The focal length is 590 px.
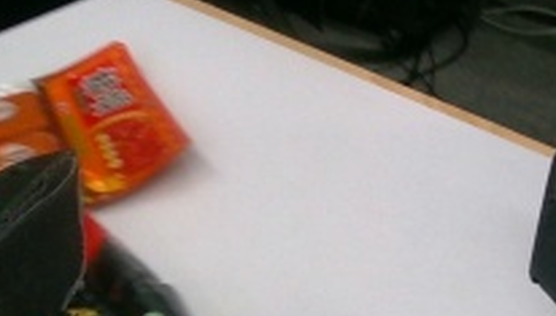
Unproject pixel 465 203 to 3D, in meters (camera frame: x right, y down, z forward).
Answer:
(0.127, 0.031, 0.407)

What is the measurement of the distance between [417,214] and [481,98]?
4.368 ft

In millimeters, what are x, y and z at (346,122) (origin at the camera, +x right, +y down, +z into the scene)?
(55, -28, 477)

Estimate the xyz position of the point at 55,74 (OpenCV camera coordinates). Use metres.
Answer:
(-0.200, -0.075, 0.516)

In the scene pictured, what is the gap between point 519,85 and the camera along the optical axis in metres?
1.68

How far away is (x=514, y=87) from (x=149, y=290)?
1.57m

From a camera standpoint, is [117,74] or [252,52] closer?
[117,74]

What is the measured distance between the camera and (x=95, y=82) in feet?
1.66

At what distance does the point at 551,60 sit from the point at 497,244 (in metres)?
1.60

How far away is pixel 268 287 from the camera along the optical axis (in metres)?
0.35

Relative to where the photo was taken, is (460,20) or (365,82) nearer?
(365,82)

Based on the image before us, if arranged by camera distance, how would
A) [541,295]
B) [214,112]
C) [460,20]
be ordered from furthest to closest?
[460,20] > [214,112] > [541,295]

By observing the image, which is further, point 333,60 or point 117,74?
point 333,60

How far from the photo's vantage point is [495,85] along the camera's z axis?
5.529ft

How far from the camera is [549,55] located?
1.81m

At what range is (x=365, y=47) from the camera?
179.6 centimetres

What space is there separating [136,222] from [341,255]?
0.14 m

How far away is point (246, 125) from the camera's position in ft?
1.56

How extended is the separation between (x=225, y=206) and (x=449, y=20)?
63.75 inches

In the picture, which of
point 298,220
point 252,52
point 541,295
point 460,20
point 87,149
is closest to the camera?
point 541,295

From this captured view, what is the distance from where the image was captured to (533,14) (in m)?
2.00

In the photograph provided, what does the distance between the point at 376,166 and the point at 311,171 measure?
48mm

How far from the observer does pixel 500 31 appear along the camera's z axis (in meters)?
1.92
